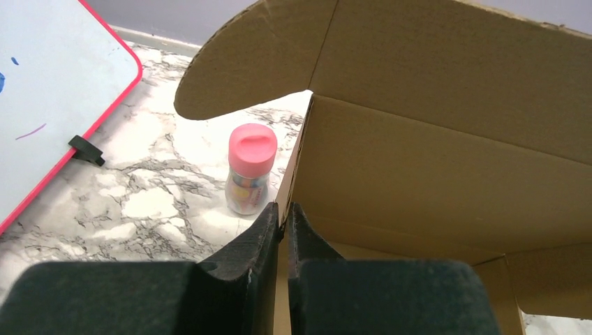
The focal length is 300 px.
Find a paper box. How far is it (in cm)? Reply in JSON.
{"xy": [438, 171], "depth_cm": 17.8}
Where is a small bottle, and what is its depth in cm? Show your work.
Pixel: (253, 139)
Edge pixels: (230, 167), (270, 170)
Size in pixels = sqrt((270 - 230)^2 + (170 - 167)^2) = 40 px
Real size ≈ 3.7 cm
Distance = focal length * real size / size in pixels = 300 * 3.7 / 40 = 27.8 cm
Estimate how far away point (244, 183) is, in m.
0.29
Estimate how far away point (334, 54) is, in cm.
11.1
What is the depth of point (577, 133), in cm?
13.4
